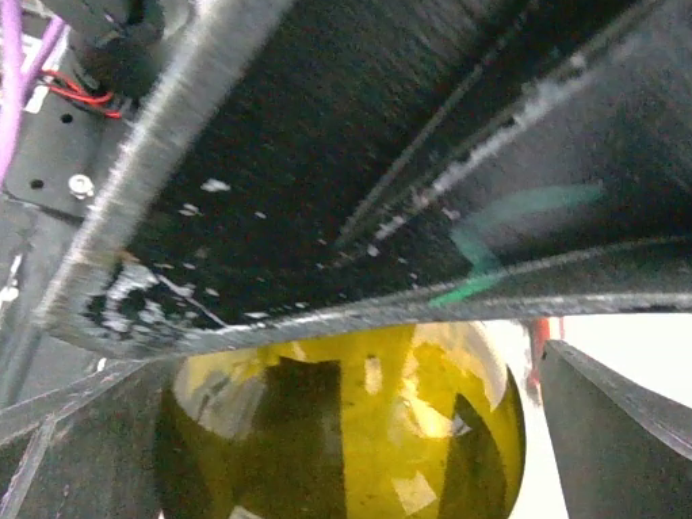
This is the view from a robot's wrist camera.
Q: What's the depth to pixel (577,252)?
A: ~6.3 cm.
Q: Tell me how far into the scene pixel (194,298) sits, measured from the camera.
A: ~6.6 cm.
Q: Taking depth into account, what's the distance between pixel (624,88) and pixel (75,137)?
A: ~32.1 cm.
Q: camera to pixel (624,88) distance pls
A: ~4.9 cm.
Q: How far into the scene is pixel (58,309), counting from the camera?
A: ~6.7 cm.
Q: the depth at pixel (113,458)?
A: ~10.7 cm.
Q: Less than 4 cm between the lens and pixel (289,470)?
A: No.
